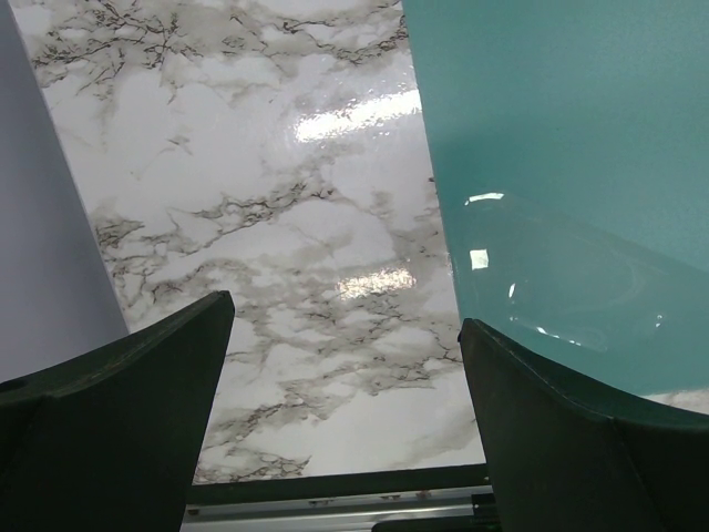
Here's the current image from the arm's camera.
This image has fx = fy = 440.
**Point 289,23 nearer to the lens than point 39,425? (yes/no)**
no

**Point 556,372 nearer to the lens than point 208,55? (yes/no)**
yes

**Point 633,73 nearer to the lens than point 52,225? (yes/no)**
yes

